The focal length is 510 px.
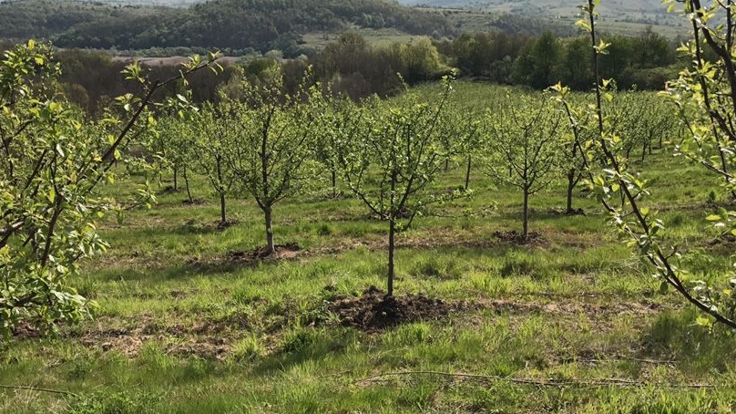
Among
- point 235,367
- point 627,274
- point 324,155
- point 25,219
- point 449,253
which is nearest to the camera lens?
point 25,219

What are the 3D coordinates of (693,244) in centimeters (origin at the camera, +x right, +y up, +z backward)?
(865, -101, -1346)

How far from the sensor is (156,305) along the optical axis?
11.2m

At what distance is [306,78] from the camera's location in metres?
15.1

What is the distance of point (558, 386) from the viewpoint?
6461mm

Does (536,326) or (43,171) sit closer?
(43,171)

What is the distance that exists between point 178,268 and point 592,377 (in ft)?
38.1

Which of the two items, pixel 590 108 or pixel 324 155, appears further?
pixel 324 155

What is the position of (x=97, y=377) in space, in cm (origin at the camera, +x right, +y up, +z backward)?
(-426, -268, -806)

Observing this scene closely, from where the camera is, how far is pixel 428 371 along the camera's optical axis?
719cm

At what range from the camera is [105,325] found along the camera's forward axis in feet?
34.0

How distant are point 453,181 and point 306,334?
22.0m

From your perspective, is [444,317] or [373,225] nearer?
[444,317]

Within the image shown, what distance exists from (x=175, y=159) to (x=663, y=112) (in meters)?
30.4

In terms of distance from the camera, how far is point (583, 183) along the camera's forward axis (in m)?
4.07

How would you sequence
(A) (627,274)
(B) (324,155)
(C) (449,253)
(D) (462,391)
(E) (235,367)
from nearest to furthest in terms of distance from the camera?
(D) (462,391) → (E) (235,367) → (A) (627,274) → (C) (449,253) → (B) (324,155)

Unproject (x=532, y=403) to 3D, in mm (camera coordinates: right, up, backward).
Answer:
(1972, -2355, -6062)

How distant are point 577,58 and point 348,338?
252 feet

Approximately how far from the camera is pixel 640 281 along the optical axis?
11018 millimetres

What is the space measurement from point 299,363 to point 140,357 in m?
2.84

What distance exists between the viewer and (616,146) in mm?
4214

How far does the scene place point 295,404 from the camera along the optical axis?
6.28 meters

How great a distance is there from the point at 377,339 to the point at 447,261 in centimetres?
511
